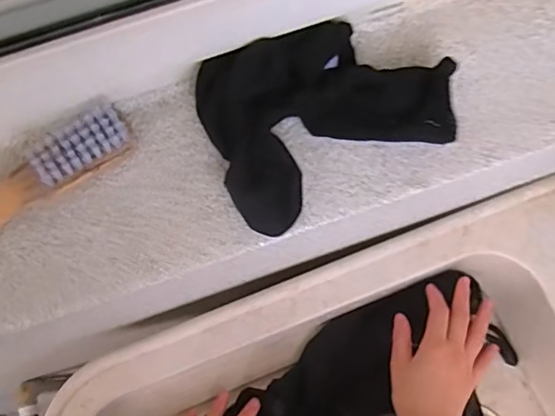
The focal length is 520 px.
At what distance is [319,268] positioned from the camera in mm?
525

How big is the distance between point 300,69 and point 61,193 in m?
0.201

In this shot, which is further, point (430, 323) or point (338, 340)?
point (338, 340)

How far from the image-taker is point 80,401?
47.5cm

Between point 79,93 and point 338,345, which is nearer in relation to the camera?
point 79,93

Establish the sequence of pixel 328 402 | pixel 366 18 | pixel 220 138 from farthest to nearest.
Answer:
pixel 328 402 > pixel 366 18 > pixel 220 138

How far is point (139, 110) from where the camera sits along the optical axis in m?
0.410

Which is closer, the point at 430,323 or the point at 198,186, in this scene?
the point at 198,186

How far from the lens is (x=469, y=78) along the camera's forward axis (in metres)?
0.430

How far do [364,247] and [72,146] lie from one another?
0.976 feet

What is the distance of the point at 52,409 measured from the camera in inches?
18.62

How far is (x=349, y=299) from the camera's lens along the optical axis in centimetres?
51.5

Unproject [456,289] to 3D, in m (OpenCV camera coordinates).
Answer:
(0.188, 0.087, 0.553)

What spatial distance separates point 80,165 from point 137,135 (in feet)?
0.168

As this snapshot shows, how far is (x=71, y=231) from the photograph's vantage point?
0.393 m

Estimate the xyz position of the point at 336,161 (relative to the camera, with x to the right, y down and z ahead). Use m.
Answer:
(0.045, -0.035, 0.410)

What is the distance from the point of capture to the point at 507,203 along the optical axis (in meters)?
0.544

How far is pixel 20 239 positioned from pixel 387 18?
335 millimetres

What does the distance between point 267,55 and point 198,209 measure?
0.123m

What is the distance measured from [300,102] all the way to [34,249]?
0.756 feet

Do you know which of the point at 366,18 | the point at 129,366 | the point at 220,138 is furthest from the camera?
the point at 129,366

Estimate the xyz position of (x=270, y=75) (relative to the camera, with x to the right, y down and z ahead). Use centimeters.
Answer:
(-0.6, -9.4, 38.3)

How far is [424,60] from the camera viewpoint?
431mm
